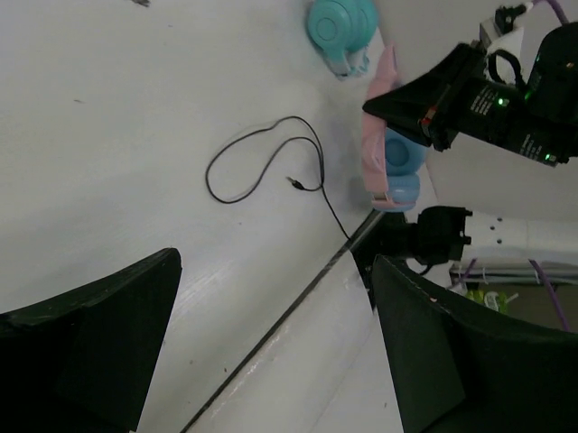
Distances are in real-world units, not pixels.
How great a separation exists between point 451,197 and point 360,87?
0.365m

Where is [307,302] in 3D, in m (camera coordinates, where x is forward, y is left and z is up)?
(0.482, -0.025, -0.113)

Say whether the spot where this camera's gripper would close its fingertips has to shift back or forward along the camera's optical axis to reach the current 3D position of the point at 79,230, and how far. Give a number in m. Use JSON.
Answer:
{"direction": "forward", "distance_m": 0.140}

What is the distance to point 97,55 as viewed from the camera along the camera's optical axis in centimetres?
31.5

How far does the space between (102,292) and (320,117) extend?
19.73 inches

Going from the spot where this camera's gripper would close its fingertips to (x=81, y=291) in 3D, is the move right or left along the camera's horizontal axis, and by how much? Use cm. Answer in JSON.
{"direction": "left", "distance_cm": 5.1}

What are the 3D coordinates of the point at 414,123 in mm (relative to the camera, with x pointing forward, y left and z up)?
(373, -132, 102)

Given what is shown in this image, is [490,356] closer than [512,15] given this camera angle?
Yes

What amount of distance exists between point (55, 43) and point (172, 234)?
18.8 cm

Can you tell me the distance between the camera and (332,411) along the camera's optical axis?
1.644 feet

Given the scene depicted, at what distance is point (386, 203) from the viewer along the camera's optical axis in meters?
0.475

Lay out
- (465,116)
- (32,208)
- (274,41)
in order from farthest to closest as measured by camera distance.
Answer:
(274,41), (465,116), (32,208)

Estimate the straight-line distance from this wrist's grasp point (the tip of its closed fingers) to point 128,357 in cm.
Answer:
6.6

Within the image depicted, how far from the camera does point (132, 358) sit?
10.8 centimetres

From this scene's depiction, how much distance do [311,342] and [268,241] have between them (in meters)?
0.153

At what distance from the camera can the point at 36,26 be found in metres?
0.282

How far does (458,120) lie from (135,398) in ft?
1.208

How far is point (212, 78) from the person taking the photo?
407 mm

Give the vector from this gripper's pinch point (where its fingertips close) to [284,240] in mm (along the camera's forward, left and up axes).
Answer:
(318, -1, -11)

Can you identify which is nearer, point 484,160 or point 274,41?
point 274,41

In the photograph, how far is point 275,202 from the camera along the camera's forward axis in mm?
461

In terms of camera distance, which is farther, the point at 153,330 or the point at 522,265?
the point at 522,265

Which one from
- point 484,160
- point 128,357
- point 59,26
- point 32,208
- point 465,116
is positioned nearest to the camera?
point 128,357

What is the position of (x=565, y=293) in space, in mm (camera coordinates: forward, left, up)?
(756, -596, -160)

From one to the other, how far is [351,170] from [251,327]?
32.5cm

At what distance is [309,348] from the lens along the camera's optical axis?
18.66 inches

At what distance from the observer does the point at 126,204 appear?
12.60 inches
